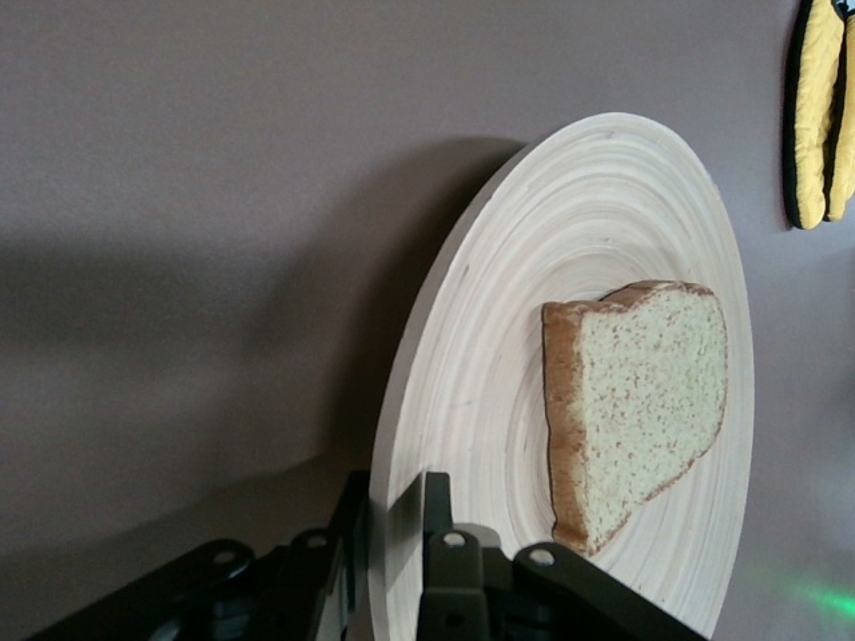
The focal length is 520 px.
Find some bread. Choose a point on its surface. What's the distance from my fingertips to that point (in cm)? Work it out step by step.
Where the fingertips would meet: at (399, 522), depth ≈ 16.4 cm
Bread: at (636, 357), depth ≈ 24.0 cm
Ahead = object depth − fingertip depth = 24.0 − 16.4 = 7.6 cm
Right of the fingertips ≈ 10.5 cm
Down from the fingertips ≈ -4.8 cm
Straight-line distance = √(ahead² + right² + down²) = √(7.6² + 10.5² + (-4.8)²) = 13.8 cm
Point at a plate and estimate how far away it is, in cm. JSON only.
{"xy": [604, 206], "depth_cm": 22.4}
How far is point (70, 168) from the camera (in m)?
0.125
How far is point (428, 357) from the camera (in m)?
0.149
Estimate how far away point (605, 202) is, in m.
0.223
